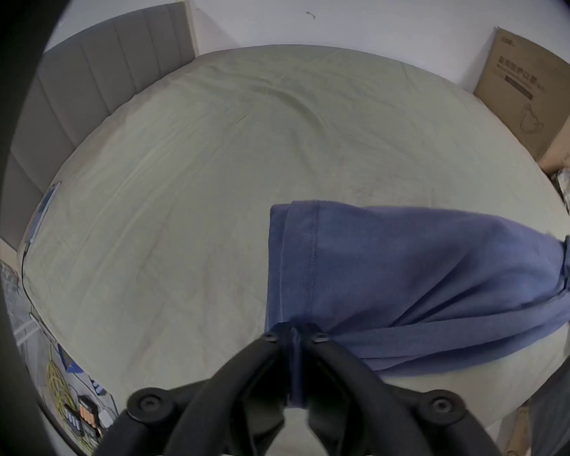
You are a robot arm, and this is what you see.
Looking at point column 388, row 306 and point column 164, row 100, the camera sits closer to point column 388, row 306.
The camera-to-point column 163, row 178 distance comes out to 198 mm.
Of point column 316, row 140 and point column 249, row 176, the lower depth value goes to point column 249, row 176.
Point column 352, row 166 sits 195 mm from the camera.
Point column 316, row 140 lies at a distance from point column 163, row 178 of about 182 mm.
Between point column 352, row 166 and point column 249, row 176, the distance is 105 mm.
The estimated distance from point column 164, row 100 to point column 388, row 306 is 550 mm.
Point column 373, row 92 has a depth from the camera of 314 mm.
